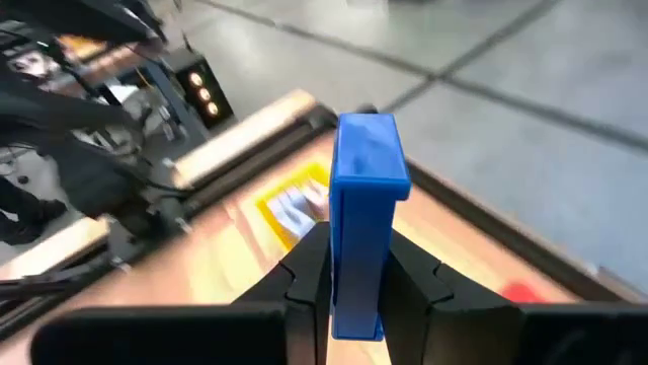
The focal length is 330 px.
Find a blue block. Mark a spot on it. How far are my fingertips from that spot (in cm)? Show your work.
Where the fingertips would meet: at (354, 236), depth ≈ 10.9 cm
Blue block: at (370, 176), depth ≈ 7.1 cm
Ahead = object depth - fingertip depth = 7.1 - 10.9 = -3.8 cm
Right of the fingertips ≈ 0.0 cm
Down from the fingertips ≈ -1.9 cm
Total distance = sqrt(ahead^2 + right^2 + down^2) = sqrt((-3.8)^2 + 0.0^2 + (-1.9)^2) = 4.2 cm
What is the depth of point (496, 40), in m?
2.282
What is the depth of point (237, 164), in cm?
60.9
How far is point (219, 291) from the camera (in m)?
0.442
